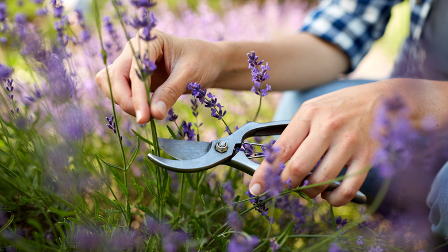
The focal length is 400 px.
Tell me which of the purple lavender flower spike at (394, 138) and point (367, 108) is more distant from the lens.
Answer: point (367, 108)
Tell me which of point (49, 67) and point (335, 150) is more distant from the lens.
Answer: point (49, 67)
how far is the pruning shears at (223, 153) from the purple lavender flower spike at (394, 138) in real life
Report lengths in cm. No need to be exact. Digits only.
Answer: 15
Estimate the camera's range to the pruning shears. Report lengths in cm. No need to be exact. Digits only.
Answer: 36
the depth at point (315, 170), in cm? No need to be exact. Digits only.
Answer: 34
